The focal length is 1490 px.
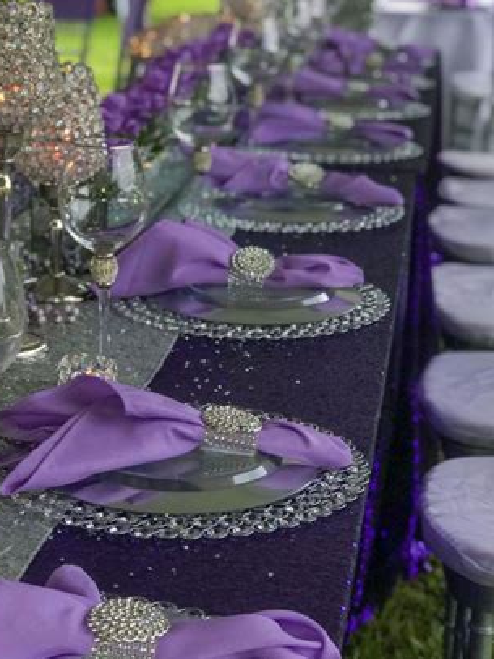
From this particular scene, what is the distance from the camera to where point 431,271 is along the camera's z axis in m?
2.75

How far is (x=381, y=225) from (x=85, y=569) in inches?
45.4

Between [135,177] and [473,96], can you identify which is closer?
[135,177]

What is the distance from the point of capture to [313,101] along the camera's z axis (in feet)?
10.6

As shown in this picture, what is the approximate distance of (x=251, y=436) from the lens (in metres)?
1.22

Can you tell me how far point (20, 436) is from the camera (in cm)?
124

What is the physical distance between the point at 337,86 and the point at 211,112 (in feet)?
3.68

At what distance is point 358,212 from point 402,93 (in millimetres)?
1275

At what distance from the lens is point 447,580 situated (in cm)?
166

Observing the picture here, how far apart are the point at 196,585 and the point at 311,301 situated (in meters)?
0.69

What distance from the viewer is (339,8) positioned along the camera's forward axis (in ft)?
15.1

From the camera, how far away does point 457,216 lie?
308 cm

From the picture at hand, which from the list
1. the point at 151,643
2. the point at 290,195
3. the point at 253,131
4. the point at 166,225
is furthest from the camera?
the point at 253,131

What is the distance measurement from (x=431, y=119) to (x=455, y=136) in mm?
3350

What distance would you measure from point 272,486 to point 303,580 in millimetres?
147

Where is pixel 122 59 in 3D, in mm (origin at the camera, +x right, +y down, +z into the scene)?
(-393, -852, 4678)

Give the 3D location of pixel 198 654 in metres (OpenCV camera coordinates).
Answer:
(-0.03, 0.19, 0.87)

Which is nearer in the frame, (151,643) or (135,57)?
(151,643)

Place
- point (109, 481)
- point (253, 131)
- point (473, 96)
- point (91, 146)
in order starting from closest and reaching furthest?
point (109, 481) → point (91, 146) → point (253, 131) → point (473, 96)

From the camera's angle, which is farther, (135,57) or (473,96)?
(473,96)

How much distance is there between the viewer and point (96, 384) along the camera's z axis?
1.21m

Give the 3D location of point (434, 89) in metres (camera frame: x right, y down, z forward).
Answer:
(0.47, -0.60, 3.72)

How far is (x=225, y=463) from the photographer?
1193 millimetres
